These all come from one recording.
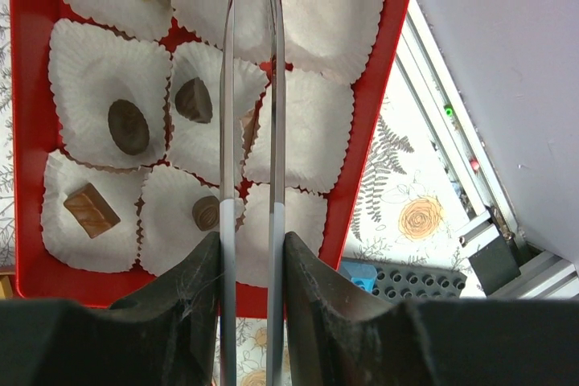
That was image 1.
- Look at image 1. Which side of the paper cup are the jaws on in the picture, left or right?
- Right.
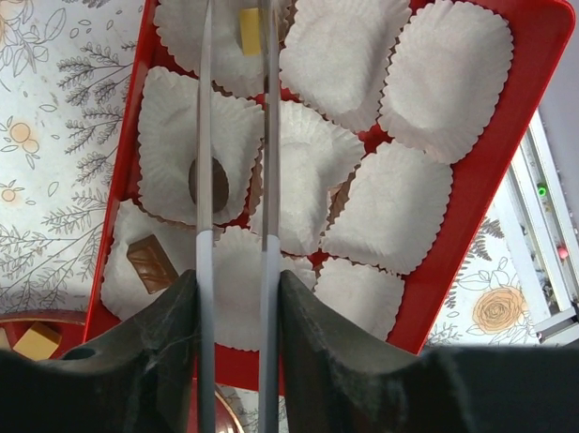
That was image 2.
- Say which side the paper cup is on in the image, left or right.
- Right.
